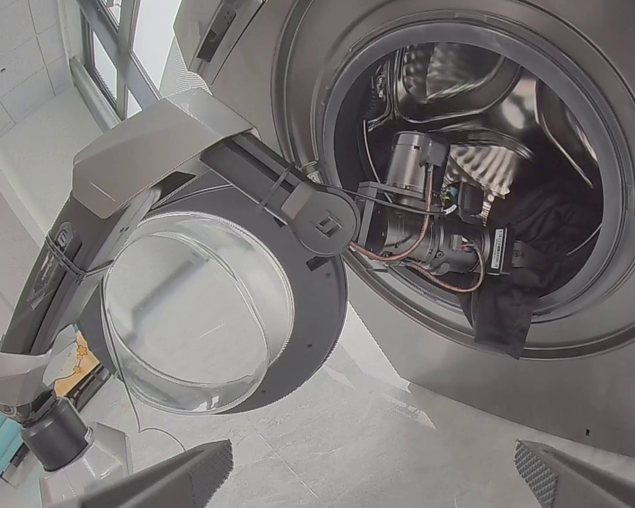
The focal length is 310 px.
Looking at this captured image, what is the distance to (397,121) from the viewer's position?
574mm

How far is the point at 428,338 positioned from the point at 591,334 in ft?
0.871

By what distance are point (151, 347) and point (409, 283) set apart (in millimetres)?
389

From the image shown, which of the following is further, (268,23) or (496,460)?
(496,460)

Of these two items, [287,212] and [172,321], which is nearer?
[287,212]

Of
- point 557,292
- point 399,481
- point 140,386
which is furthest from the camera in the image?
point 399,481

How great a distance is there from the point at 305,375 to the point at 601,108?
1.681ft

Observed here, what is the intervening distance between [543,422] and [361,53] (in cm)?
56.8

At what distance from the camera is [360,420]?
653mm

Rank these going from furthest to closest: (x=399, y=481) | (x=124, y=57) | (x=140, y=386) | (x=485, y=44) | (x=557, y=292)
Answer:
(x=124, y=57), (x=399, y=481), (x=140, y=386), (x=557, y=292), (x=485, y=44)

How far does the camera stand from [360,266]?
0.473m

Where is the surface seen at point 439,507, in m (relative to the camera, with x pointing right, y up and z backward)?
(0.199, -0.437, -0.388)

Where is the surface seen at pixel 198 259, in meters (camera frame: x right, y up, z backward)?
(-0.154, -0.005, -0.389)

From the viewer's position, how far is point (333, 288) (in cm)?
44.6

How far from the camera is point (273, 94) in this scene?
1.125 feet

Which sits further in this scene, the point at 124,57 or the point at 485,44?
the point at 124,57

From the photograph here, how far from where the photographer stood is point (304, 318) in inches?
18.02

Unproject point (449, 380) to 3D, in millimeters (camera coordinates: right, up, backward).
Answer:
(244, -235, -504)

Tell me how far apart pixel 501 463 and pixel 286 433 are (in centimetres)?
55.2

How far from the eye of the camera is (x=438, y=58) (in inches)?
17.43

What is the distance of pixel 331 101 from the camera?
0.296m

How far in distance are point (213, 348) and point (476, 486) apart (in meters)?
0.488

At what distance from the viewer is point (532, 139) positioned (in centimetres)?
39.4
